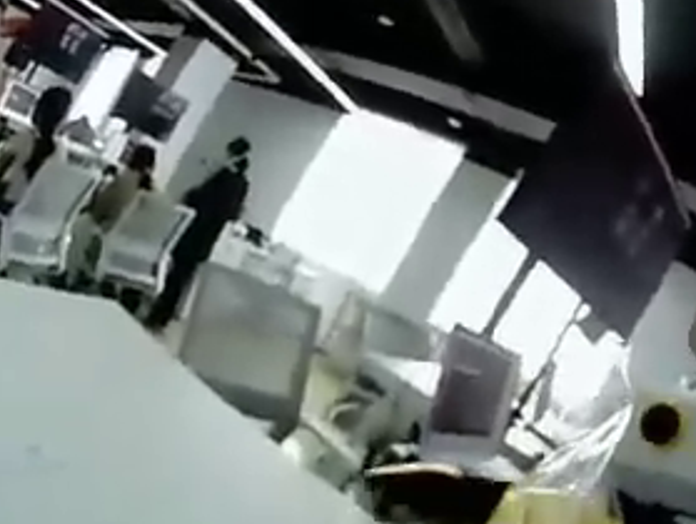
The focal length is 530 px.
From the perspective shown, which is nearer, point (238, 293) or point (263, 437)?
point (263, 437)

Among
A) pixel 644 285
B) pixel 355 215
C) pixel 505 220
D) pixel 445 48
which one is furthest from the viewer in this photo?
pixel 355 215

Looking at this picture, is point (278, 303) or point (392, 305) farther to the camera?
point (392, 305)

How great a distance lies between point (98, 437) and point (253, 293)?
0.940 metres

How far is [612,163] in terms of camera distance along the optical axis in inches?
32.61

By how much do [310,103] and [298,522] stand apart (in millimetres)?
5354

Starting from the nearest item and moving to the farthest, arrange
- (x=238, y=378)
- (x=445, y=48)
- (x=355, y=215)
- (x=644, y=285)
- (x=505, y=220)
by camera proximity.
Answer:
(x=505, y=220) < (x=644, y=285) < (x=238, y=378) < (x=445, y=48) < (x=355, y=215)

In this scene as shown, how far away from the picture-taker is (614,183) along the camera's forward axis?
33.62 inches

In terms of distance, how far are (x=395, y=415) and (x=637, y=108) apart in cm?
165.5

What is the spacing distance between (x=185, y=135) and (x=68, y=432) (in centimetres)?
563.5

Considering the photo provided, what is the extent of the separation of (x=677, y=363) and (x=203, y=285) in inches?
138.59

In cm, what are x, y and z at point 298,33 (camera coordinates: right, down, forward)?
(-58.8, -208.5, 456.0)

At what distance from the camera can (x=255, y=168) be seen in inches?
220.16

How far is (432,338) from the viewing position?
411.5cm

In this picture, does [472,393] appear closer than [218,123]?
Yes

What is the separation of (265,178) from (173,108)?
2.211 m

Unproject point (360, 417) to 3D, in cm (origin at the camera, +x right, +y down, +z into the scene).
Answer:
(4.0, 64.5, 215.6)

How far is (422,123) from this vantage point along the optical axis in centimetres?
494.2

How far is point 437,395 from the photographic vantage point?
2.882 feet

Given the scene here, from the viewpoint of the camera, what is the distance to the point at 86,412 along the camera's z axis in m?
0.634

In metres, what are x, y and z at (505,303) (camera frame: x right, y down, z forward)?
(0.314, 0.081, 1.027)

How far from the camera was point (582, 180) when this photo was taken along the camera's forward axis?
0.802 meters

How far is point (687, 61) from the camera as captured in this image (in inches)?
87.20
